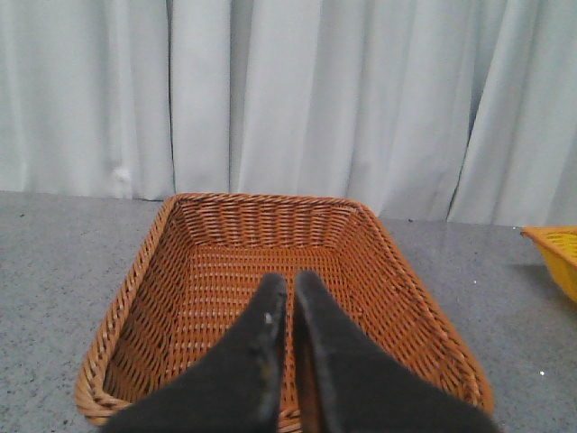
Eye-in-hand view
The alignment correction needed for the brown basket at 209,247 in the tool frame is 0.088 metres left and 0.164 metres down.
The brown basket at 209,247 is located 0.415 metres from the end effector's fingertips.
